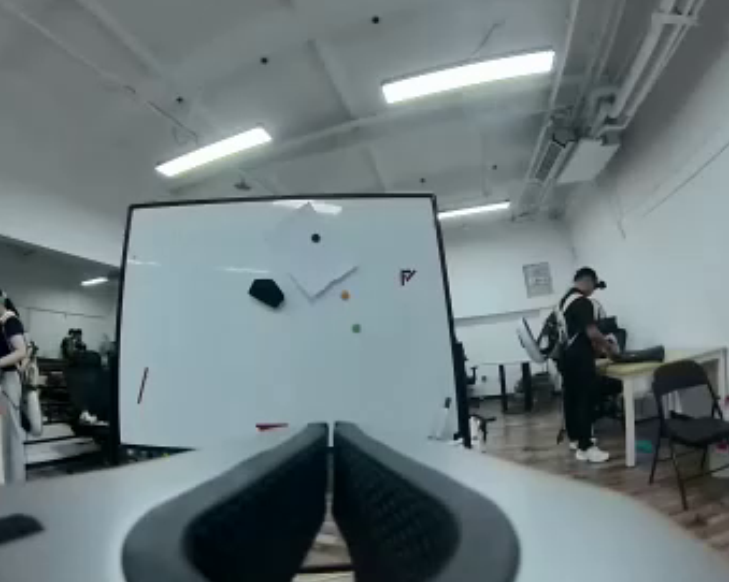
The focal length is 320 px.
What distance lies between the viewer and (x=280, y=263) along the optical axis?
113.9cm

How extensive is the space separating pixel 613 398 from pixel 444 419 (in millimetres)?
3257

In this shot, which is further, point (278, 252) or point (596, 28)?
point (596, 28)

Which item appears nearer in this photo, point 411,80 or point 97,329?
point 411,80

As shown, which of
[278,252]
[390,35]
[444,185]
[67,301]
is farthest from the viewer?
[444,185]

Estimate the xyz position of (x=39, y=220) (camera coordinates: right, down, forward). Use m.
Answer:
(-3.797, -0.762, 2.682)

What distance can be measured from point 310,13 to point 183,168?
186.0 centimetres

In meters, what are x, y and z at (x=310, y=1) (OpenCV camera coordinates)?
(-0.395, -2.396, 2.062)

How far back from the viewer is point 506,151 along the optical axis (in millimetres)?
4168

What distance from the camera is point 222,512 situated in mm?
61

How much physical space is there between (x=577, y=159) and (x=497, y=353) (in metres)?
3.26

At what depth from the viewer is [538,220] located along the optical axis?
224.68 inches

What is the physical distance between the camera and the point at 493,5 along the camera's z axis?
2.16 m

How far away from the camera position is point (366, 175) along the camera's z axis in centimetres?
462.3

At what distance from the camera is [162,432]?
965mm

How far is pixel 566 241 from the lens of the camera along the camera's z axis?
219.30 inches

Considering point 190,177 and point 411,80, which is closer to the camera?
point 411,80

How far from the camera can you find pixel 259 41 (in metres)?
2.39

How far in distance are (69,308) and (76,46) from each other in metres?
3.44

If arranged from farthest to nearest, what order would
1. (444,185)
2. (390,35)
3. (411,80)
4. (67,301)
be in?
(444,185)
(67,301)
(390,35)
(411,80)

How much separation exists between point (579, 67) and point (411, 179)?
8.982 feet

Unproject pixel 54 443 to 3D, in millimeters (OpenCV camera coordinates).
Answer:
(-3373, 1813, 2545)

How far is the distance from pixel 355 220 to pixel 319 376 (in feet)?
1.94
